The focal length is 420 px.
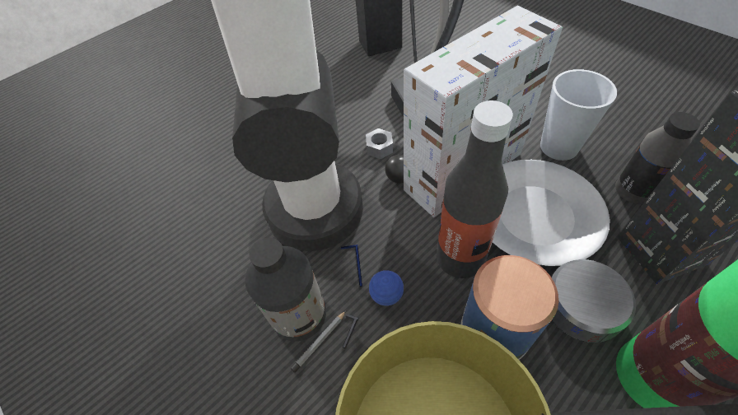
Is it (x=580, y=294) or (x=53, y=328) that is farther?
(x=53, y=328)

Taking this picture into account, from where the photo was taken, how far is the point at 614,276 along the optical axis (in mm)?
453

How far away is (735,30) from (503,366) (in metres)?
0.768

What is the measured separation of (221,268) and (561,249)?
419 millimetres

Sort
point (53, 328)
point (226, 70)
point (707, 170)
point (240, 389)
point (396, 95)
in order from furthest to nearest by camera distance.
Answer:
point (226, 70), point (396, 95), point (53, 328), point (240, 389), point (707, 170)

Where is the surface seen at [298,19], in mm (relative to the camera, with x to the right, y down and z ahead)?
(-55, -147, 327)

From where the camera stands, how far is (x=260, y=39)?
0.323m

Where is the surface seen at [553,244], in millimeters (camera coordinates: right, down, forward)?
(227, 46, 514)

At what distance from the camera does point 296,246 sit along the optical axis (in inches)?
20.81

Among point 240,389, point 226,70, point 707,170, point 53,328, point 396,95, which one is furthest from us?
point 226,70

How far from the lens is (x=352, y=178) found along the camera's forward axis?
558mm

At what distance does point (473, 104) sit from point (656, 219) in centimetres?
23.5

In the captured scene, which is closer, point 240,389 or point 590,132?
point 240,389

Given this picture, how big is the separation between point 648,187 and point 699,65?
1.130ft

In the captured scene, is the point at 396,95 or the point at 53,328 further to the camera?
the point at 396,95

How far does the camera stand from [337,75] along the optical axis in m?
0.746

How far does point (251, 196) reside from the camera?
597mm

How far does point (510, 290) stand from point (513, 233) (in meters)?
0.171

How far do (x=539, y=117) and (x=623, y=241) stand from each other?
0.767ft

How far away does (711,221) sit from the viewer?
0.390 m

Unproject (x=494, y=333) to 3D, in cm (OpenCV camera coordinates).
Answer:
(11.2, 11.3, 37.5)

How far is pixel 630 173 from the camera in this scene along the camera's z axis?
0.527 m

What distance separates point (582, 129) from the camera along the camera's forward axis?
0.539m
